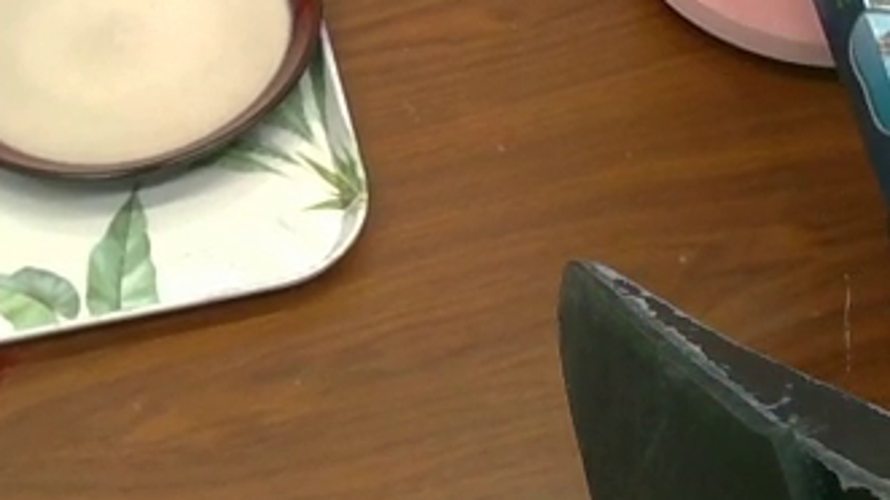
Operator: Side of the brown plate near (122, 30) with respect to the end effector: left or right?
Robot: left
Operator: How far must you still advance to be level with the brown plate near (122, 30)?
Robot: 306 mm
